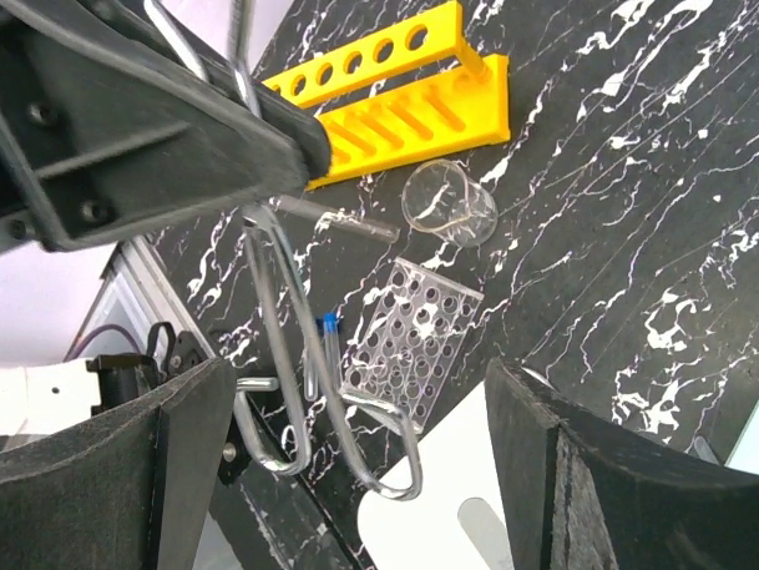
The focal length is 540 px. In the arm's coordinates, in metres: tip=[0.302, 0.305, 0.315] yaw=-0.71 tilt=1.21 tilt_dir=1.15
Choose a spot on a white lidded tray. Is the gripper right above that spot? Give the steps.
White lidded tray: pixel (441, 525)
Spot straight below the gripper: (613, 408)
Error right in the image ≈ -0.136 m
Error up in the image ≈ -0.088 m
Image right, in the arm's axes = (cos(yaw), sin(yaw)) = (cos(-0.71), sin(-0.71)) = (0.758, -0.652)
Image up, in the arm's axes = (-sin(yaw), cos(yaw)) = (0.652, 0.758)
Move = error right × image right + error up × image up = -0.136 × (0.758, -0.652) + (-0.088) × (0.652, 0.758) = (-0.160, 0.022) m
Target = tip + move = (0.302, 0.305) + (-0.160, 0.022) = (0.142, 0.327) m
Length of the move = √((-0.160)² + 0.022²) = 0.162 m
Lined up (within 0.02 m)? 0.162 ≥ 0.02, so no
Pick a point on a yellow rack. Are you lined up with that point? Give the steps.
Yellow rack: pixel (409, 92)
Spot straight below the gripper: (613, 408)
Error right in the image ≈ -0.147 m
Error up in the image ≈ 0.298 m
Image right, in the arm's axes = (cos(yaw), sin(yaw)) = (cos(-0.71), sin(-0.71)) = (0.758, -0.652)
Image up, in the arm's axes = (-sin(yaw), cos(yaw)) = (0.652, 0.758)
Move = error right × image right + error up × image up = -0.147 × (0.758, -0.652) + 0.298 × (0.652, 0.758) = (0.083, 0.322) m
Target = tip + move = (0.302, 0.305) + (0.083, 0.322) = (0.385, 0.627) m
Length of the move = √(0.083² + 0.322²) = 0.333 m
Lined up (within 0.02 m)? 0.333 ≥ 0.02, so no
